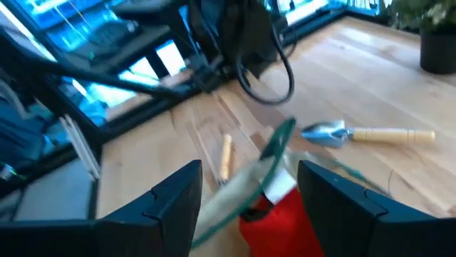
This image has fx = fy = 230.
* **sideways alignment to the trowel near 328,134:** Right by 142 millimetres.
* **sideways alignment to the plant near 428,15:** Right by 240 millimetres.
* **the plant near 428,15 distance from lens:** 293 millimetres.
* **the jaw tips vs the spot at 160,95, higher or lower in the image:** Lower.
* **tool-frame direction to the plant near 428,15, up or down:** Up.
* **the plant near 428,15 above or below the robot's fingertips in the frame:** Above.
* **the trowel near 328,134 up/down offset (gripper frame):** Down by 83 millimetres.
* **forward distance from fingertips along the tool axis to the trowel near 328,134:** 245 millimetres.
